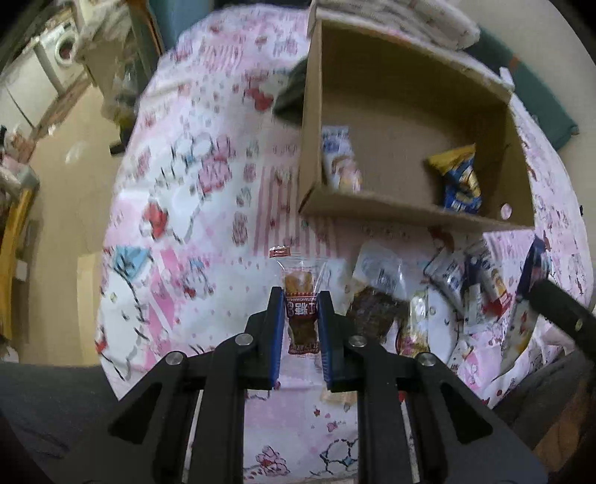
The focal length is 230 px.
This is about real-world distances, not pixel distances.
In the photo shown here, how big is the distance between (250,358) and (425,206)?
5.68 inches

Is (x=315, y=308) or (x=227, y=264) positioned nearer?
(x=315, y=308)

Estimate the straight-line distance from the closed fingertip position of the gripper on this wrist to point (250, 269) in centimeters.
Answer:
8.3

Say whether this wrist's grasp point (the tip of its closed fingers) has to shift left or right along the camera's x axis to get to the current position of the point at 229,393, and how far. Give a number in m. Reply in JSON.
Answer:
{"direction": "left", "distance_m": 0.019}

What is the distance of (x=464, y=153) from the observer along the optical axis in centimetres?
22.8

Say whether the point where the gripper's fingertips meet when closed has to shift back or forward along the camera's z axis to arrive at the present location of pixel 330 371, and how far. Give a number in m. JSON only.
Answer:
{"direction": "back", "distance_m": 0.064}

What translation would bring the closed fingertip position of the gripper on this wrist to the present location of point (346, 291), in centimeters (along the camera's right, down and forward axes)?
(4.4, 1.4, 7.7)

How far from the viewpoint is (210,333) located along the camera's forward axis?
0.581 ft

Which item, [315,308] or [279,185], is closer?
[315,308]

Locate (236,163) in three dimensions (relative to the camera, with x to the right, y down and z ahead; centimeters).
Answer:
(-6.9, -8.3, 23.8)

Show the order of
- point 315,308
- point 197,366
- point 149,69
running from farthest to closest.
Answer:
point 149,69 → point 315,308 → point 197,366

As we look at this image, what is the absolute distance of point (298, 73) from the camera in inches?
9.91

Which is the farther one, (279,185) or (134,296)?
(279,185)

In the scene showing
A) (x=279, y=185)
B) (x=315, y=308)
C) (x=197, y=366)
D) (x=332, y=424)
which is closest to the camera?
(x=197, y=366)

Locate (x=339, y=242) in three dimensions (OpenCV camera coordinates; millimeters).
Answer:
(39, 3, 223)

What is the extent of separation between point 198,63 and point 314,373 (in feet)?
1.647

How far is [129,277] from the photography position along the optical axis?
180 mm

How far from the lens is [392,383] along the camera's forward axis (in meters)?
0.055

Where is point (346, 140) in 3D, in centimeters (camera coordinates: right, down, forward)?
(5.2, -10.7, 23.1)

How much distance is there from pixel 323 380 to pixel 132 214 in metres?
0.259

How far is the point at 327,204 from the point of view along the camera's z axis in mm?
172

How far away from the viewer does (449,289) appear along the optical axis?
210 millimetres

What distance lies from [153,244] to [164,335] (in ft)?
0.292

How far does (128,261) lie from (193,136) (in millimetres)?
167

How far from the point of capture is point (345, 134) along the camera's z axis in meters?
0.234

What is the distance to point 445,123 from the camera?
0.266m

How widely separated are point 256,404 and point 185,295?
0.376 ft
